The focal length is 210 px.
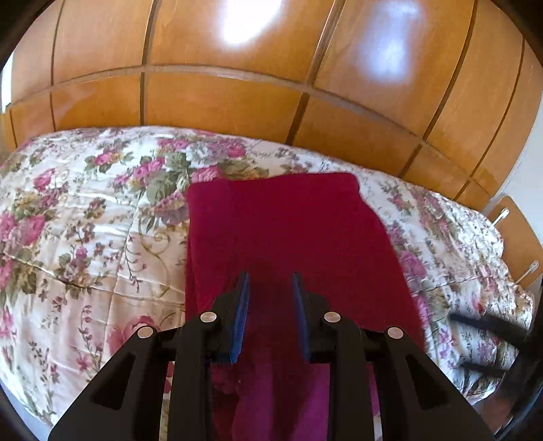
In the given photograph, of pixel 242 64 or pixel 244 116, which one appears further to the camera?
pixel 244 116

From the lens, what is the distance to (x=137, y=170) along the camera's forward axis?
271 mm

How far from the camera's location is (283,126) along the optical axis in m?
0.465

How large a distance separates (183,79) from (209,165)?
25.9 centimetres

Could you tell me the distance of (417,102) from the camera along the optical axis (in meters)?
0.386

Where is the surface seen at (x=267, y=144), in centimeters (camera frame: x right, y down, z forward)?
(-0.7, -17.3, 41.7)

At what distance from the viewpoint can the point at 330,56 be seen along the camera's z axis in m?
0.332

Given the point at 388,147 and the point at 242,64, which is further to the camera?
the point at 388,147

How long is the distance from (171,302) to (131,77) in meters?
0.516

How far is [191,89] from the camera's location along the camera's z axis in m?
0.378

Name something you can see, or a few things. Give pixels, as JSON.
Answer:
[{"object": "floral quilted bedspread", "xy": [85, 221]}, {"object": "crimson knit garment", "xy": [288, 231]}]

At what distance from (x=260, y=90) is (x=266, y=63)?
65mm

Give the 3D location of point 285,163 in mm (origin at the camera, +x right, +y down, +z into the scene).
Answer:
(26, -113, 366)

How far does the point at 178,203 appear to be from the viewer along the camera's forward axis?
9.97 inches

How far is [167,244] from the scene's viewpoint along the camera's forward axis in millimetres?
211

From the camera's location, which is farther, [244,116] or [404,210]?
[244,116]

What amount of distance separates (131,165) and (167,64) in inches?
10.60

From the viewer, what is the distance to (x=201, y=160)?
316 millimetres
